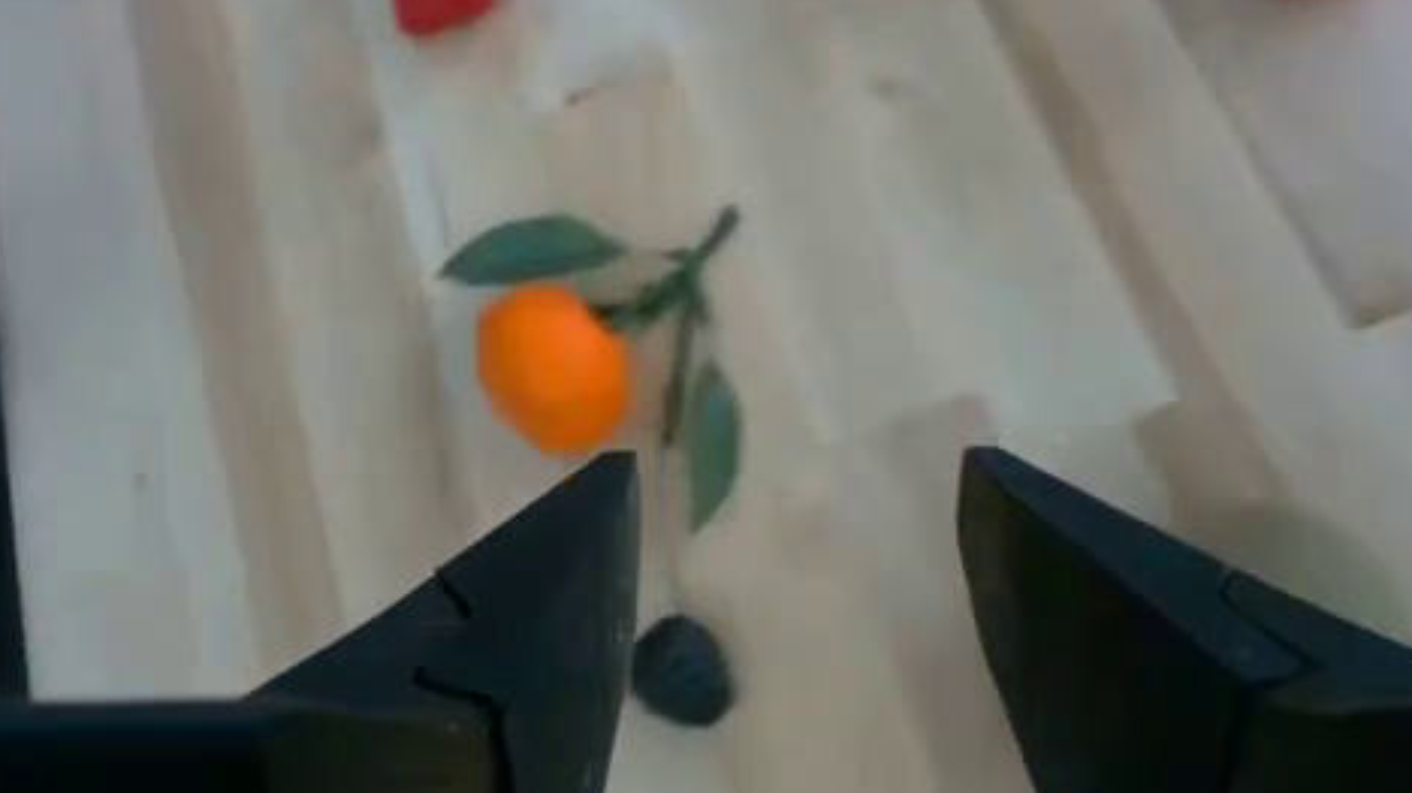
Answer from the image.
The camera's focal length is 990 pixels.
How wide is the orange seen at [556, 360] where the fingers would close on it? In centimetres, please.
4 cm

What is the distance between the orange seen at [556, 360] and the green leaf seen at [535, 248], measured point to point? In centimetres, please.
4 cm

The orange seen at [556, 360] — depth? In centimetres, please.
23 cm

